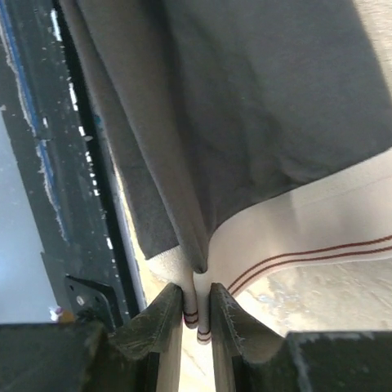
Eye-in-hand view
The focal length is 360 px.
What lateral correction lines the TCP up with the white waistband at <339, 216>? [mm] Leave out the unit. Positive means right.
60
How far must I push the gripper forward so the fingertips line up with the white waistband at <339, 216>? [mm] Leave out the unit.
20
